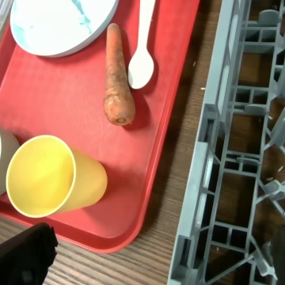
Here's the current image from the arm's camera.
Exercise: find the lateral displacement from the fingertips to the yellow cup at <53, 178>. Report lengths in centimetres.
left by 12.3 cm
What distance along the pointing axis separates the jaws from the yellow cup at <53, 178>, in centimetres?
17.4 cm
